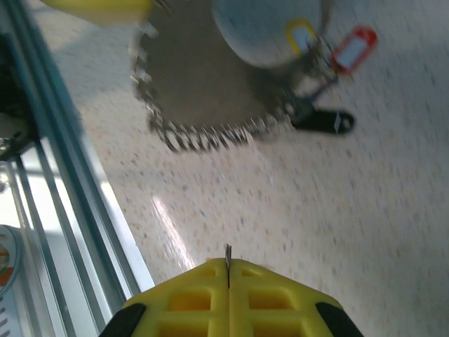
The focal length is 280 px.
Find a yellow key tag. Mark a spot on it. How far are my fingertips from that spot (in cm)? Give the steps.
Where the fingertips would meet: pixel (229, 273), depth ≈ 9.3 cm
Yellow key tag: pixel (302, 36), depth ≈ 25.0 cm
Ahead = object depth − fingertip depth = 25.0 − 9.3 = 15.7 cm
Right of the fingertips ≈ 6.9 cm
Down from the fingertips ≈ -15.8 cm
Straight-line distance = √(ahead² + right² + down²) = √(15.7² + 6.9² + (-15.8)²) = 23.3 cm
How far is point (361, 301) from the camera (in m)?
0.182
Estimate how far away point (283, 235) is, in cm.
20.8
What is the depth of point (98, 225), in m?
0.260
